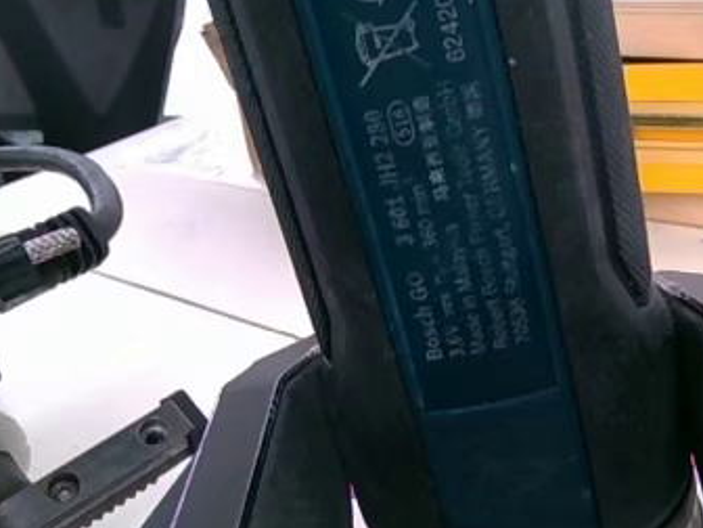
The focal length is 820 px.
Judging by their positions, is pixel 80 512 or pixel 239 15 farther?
pixel 80 512

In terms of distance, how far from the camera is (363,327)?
0.074m

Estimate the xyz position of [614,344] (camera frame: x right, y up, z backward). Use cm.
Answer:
(2.4, -0.7, -7.2)

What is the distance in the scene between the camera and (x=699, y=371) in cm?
7.4

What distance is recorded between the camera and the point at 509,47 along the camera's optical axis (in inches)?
2.55

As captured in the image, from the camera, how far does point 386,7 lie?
66 mm

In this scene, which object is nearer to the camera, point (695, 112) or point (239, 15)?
point (239, 15)

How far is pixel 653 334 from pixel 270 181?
38 mm

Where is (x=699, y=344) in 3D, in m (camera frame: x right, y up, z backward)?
(0.033, -0.008, -0.073)

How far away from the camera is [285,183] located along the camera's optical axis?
73 millimetres

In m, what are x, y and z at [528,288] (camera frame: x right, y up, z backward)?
(0.015, -0.002, -0.070)

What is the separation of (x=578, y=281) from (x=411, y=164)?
1.8 centimetres

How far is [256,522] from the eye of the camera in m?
0.066

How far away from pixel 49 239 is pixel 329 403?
0.111 meters

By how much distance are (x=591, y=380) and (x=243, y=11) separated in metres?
0.044

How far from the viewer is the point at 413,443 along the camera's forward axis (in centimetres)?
7.7

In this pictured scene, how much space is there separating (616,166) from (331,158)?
0.080ft

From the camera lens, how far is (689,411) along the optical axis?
79mm

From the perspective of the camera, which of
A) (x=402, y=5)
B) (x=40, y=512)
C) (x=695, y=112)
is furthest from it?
(x=695, y=112)

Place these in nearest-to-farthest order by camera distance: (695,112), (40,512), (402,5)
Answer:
(402,5)
(40,512)
(695,112)

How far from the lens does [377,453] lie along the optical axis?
8.0 centimetres

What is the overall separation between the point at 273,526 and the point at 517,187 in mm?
35

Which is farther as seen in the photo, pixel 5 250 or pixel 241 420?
pixel 5 250
